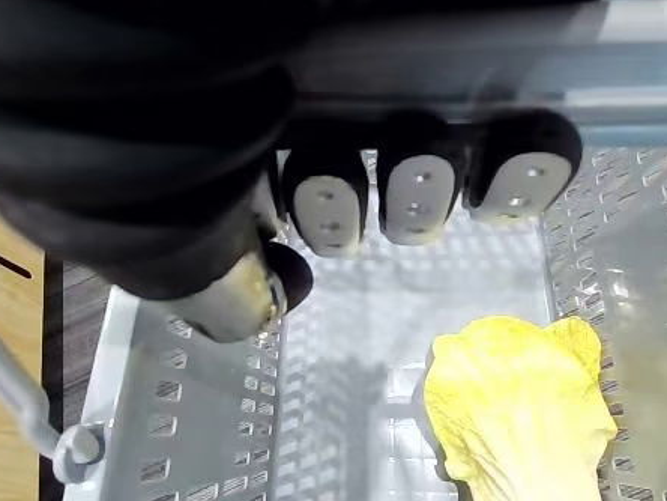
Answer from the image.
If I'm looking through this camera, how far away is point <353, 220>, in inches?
I'd say 3.6 in.
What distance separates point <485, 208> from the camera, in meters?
Somewhere near 0.094 m.
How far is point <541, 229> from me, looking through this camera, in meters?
0.332 m.
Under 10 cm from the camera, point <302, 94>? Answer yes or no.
Yes.
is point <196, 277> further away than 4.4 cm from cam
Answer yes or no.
Yes.
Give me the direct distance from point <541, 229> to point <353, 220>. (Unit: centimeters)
It's about 28.2 cm.
